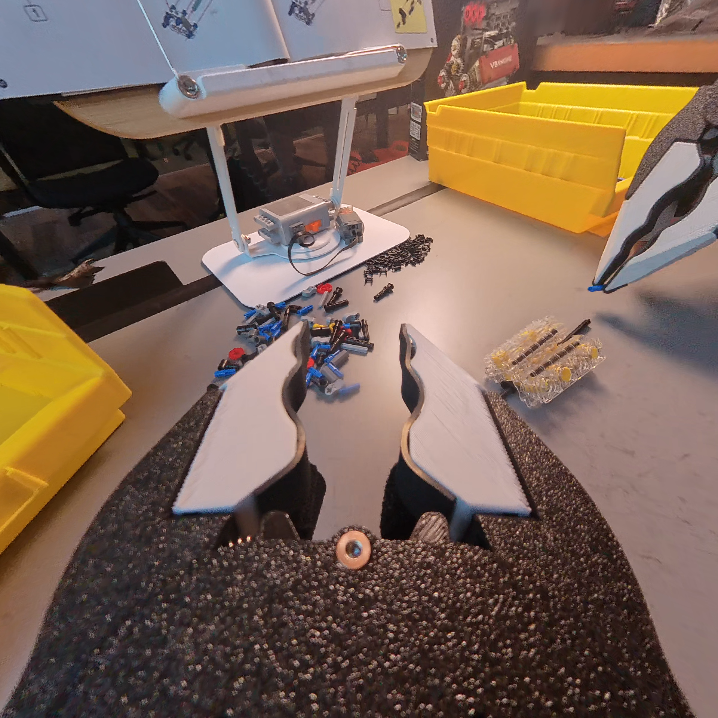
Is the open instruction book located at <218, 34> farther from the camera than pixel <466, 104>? No
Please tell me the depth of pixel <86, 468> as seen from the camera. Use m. Around 0.196 metres
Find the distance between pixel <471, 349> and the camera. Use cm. Around 24.4 centimetres
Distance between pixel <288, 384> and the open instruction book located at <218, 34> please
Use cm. Around 25.3 centimetres
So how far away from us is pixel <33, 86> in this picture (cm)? Around 16.4 centimetres
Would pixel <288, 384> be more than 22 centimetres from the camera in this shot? No
